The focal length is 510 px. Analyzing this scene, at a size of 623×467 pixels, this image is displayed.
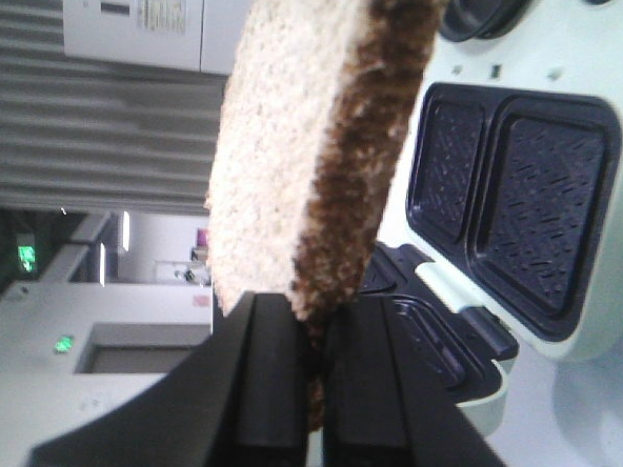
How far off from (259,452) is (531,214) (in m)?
0.287

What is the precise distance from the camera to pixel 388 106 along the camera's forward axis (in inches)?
3.68

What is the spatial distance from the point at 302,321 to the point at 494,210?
28.7 cm

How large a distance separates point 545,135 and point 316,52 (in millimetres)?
239

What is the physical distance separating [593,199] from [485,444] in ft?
0.752

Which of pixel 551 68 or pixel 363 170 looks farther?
pixel 551 68

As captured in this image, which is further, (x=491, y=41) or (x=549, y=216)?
(x=491, y=41)

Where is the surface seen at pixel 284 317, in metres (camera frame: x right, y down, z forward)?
(-0.005, 0.017, 0.106)

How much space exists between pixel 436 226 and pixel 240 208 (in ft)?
0.964

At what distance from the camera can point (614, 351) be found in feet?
1.053

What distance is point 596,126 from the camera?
26.2cm

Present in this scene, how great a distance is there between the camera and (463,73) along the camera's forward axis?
0.403 metres

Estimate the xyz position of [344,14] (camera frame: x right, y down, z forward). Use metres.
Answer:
(0.006, -0.042, 0.099)

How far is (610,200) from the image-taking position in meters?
0.255

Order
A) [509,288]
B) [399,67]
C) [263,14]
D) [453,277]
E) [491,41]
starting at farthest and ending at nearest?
[453,277] → [491,41] → [509,288] → [263,14] → [399,67]

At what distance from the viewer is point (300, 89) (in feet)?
0.418

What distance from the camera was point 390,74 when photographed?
92 mm

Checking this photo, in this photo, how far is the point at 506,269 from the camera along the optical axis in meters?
0.345

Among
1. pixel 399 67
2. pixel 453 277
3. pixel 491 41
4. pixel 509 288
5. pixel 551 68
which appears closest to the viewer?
pixel 399 67

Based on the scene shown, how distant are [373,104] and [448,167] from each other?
0.352 metres

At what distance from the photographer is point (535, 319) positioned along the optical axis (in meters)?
0.309

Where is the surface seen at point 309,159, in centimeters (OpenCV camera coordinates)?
(0.0, -1.6, 11.0)
